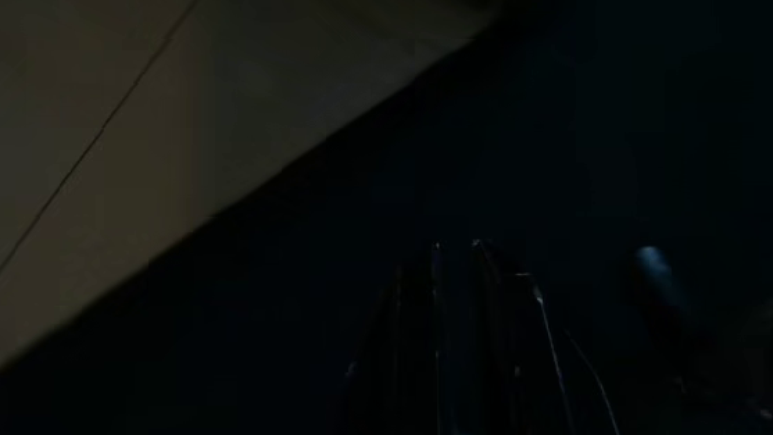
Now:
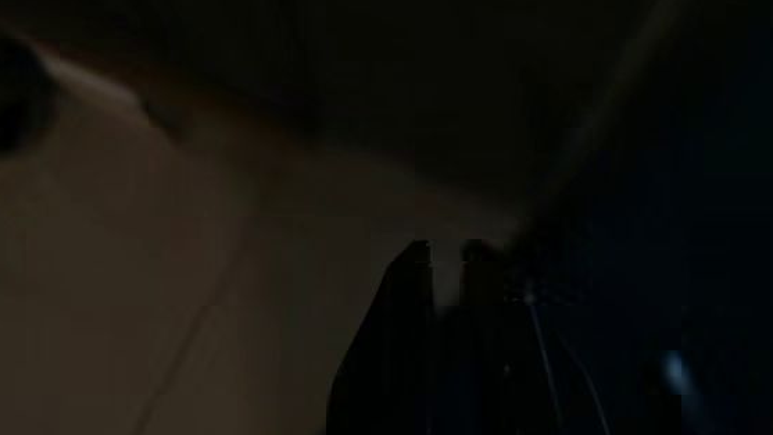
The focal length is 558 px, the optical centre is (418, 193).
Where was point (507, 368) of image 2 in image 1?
on the gripper
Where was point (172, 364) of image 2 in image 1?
[147, 99]
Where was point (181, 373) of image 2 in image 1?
[154, 108]
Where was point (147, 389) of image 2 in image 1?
[122, 117]
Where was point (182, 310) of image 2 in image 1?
[161, 53]
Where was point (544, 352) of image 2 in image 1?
on the gripper
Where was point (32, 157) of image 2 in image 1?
out of view
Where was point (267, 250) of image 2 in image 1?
[248, 11]
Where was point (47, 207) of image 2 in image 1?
out of view
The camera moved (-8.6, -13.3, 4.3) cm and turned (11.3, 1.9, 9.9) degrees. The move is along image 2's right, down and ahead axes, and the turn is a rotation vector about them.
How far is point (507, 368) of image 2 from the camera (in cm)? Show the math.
Match in image 1: it moves with the camera, so can't triangulate
Estimated depth ~ 7.5 cm
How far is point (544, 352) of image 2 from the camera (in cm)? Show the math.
Match in image 1: it moves with the camera, so can't triangulate
Estimated depth ~ 7.6 cm
